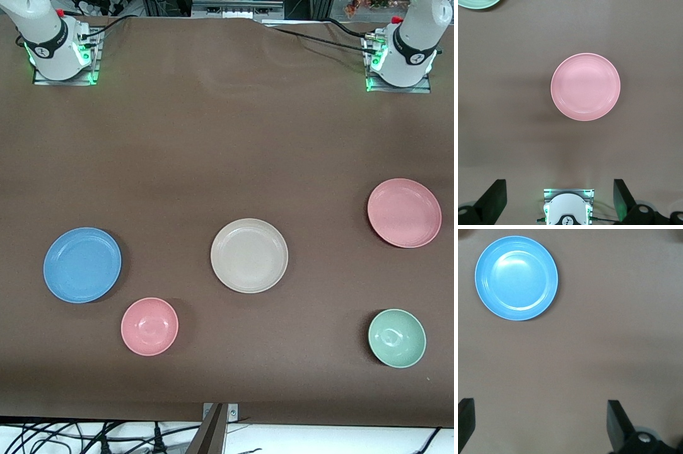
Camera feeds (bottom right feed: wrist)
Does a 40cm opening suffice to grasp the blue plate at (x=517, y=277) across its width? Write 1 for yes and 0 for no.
1
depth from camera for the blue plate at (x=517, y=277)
Depth: 55.2cm.
